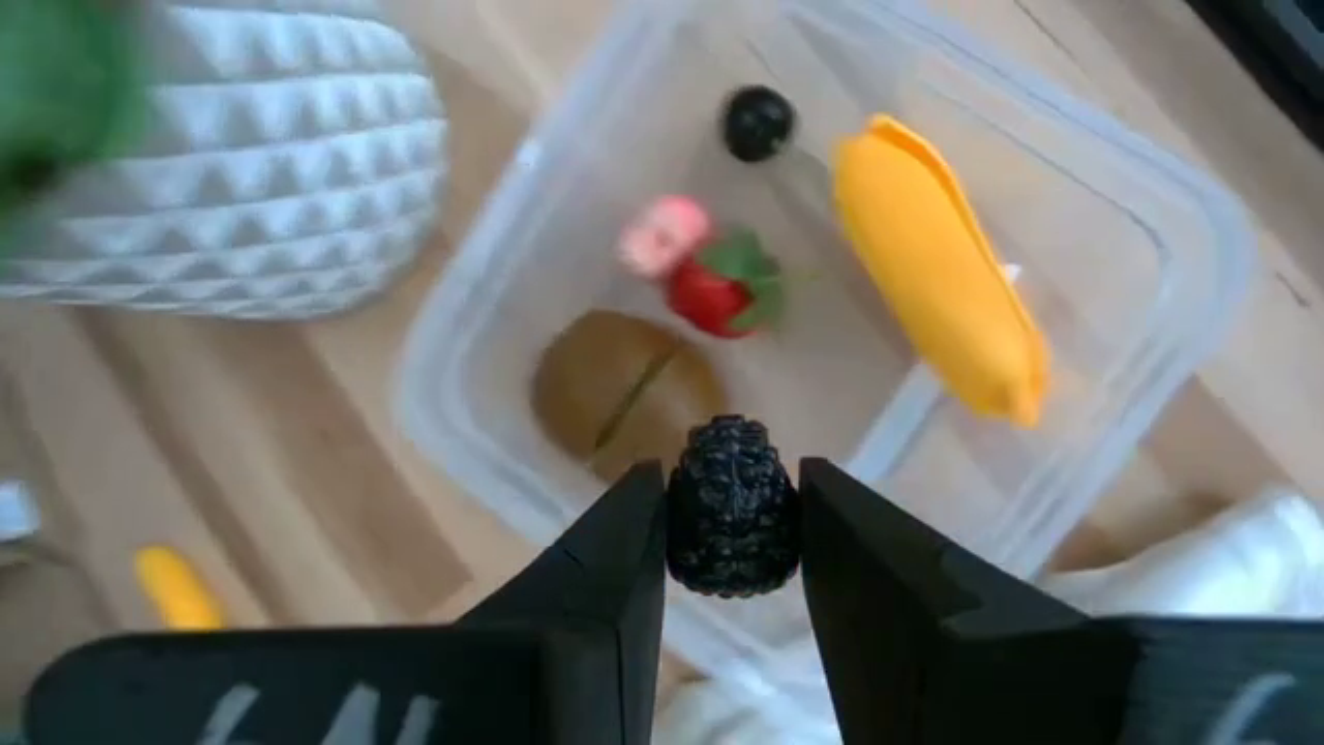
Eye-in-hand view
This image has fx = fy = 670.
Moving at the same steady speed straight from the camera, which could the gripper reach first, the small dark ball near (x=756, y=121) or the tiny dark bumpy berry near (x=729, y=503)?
the tiny dark bumpy berry
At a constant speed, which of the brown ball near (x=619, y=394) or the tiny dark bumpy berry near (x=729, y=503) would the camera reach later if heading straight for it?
the brown ball
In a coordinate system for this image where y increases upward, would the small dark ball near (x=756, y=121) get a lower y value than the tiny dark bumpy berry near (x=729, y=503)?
no
